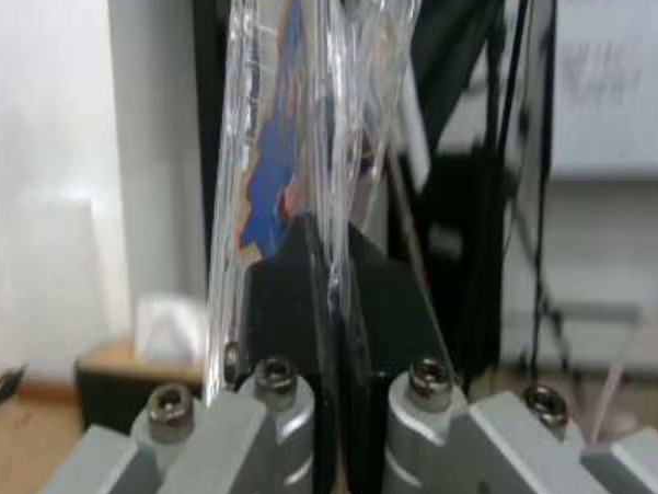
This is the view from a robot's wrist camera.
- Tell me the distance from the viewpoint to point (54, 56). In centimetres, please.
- 70.9 cm
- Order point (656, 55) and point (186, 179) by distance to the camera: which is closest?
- point (186, 179)
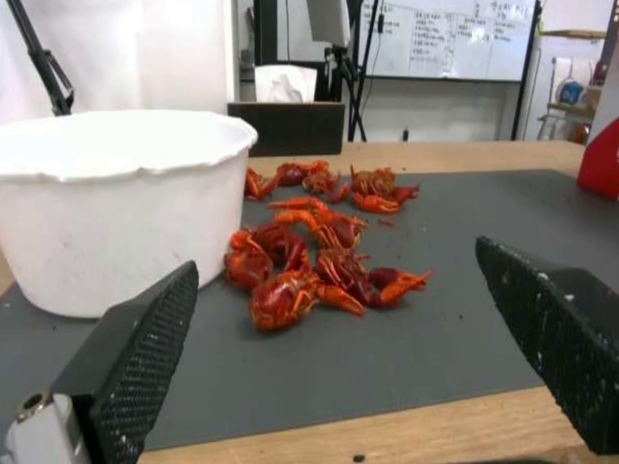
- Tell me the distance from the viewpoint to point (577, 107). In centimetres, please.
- 143.1 cm
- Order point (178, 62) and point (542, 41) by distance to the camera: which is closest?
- point (178, 62)
